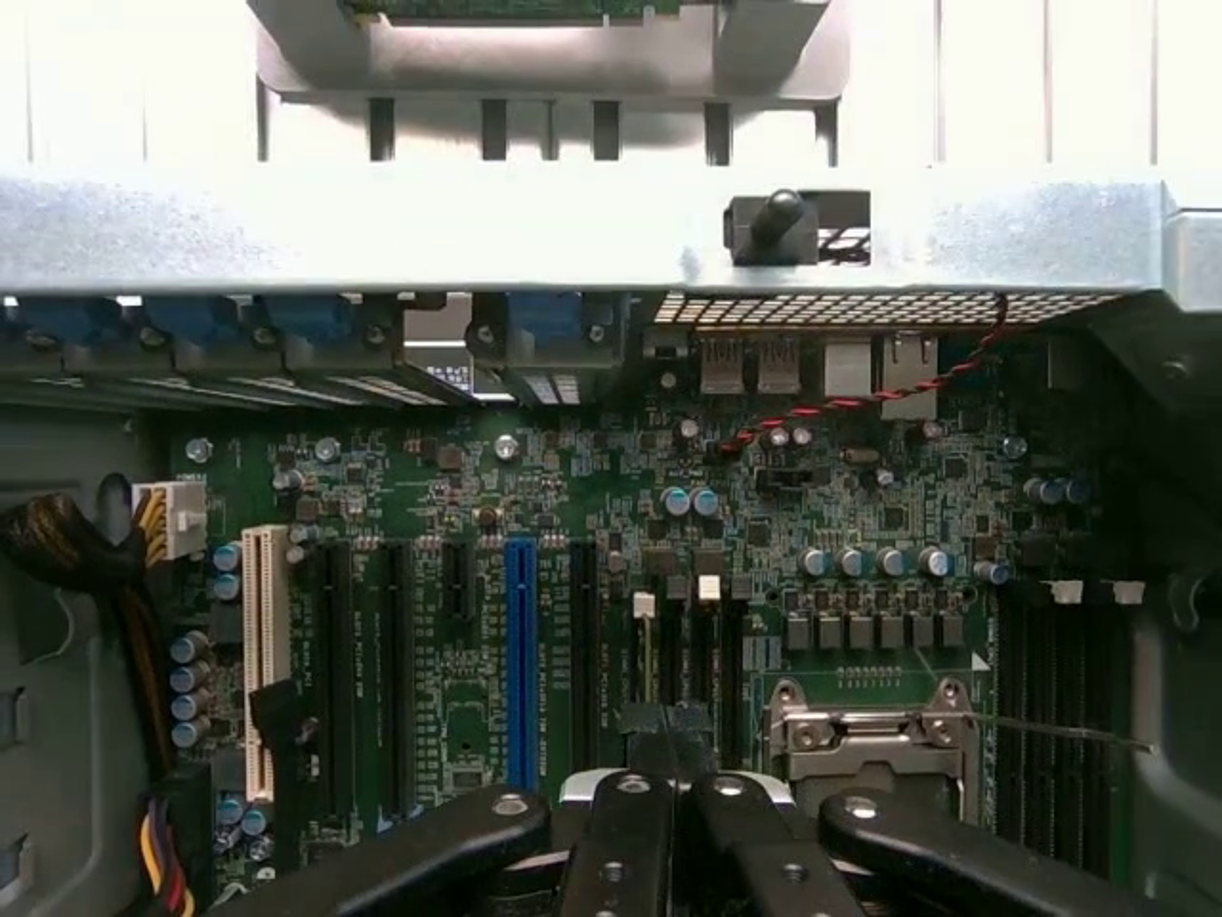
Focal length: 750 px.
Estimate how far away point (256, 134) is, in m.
0.26
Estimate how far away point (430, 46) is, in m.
0.26
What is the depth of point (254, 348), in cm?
13.9
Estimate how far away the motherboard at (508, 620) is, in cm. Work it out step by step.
True size: about 28.9 cm
Opposite edges: (178, 640), (1081, 586)
Size in pixels = sqrt((1081 - 178)^2 + (640 - 586)^2) = 905 px
Distance from the camera = focal length * true size / size in pixels = 750 * 28.9 / 905 = 24.0 cm
